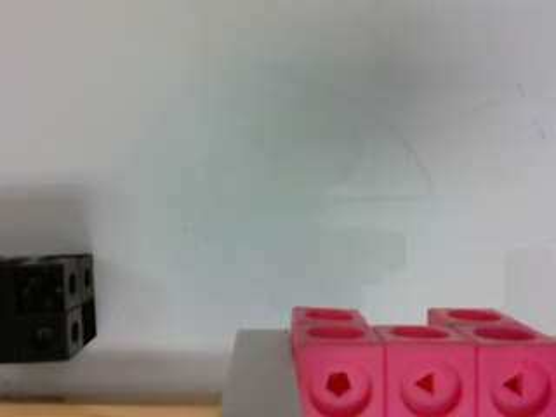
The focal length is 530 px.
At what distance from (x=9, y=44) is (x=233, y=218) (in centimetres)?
12.5

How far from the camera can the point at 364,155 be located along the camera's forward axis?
0.248 metres

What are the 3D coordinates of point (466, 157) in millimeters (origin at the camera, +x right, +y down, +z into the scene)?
(87, -23, 250)

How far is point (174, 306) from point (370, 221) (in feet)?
0.324

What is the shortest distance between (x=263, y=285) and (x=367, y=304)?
5.0 centimetres

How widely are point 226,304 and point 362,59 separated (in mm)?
129

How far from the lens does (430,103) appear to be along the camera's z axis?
249mm

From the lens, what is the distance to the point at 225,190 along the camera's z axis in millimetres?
245

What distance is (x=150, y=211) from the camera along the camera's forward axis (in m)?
0.243

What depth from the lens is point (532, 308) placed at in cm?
25.4

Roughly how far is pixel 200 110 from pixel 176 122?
0.49 inches

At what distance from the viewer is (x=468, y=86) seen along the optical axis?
0.819 feet

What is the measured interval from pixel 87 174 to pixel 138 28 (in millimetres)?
69

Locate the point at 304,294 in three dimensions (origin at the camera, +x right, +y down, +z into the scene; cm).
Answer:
(1.2, 4.1, 24.8)

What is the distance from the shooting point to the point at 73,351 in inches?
8.37

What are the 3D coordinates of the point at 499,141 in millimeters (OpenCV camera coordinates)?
(103, -31, 251)

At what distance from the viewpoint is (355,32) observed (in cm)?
24.6

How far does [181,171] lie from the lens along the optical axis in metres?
0.243
